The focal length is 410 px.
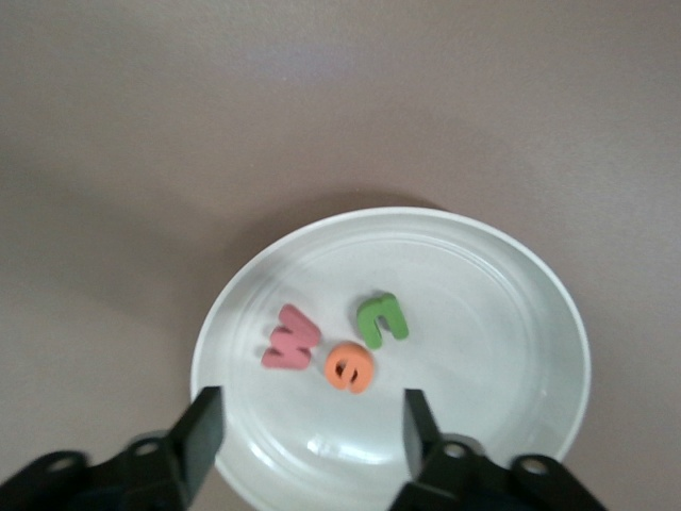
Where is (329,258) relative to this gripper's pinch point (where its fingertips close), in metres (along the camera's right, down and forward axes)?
(0.004, -0.059, 0.038)

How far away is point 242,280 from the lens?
0.187m

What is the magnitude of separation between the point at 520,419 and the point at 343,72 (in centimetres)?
20.5

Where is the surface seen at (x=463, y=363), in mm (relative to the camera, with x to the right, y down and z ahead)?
(66, 58, 224)

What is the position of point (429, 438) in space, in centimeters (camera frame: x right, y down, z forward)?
(2.5, 5.3, 11.9)

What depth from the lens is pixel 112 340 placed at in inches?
8.77

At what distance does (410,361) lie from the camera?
8.82 inches

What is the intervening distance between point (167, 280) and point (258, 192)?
6.7 cm

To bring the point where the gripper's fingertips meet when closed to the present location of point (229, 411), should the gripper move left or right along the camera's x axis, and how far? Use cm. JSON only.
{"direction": "left", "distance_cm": 5.1}

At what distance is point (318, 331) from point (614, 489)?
0.217 meters

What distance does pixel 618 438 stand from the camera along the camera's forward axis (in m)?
0.246

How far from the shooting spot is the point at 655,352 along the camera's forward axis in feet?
0.750

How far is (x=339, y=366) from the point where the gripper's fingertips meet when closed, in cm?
5.9

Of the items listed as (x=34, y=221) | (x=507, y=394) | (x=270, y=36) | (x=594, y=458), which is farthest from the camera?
(x=594, y=458)

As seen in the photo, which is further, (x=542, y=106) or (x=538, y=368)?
(x=538, y=368)

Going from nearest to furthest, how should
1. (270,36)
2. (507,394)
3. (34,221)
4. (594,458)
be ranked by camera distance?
(270,36) → (34,221) → (507,394) → (594,458)

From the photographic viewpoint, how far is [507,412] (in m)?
0.231

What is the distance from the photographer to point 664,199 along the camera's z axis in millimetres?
203

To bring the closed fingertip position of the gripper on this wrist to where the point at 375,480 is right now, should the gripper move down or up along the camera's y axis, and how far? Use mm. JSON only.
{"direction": "down", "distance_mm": 75}

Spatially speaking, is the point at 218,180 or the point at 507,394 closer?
the point at 218,180

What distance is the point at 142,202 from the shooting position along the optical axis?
200 mm

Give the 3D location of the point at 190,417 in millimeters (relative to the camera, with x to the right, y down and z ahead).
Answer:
(-49, 51, 131)

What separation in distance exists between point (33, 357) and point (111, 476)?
162 millimetres

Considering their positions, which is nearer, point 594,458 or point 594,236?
point 594,236

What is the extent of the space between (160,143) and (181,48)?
43 mm

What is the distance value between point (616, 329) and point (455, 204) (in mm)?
117

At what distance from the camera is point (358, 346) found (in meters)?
0.219
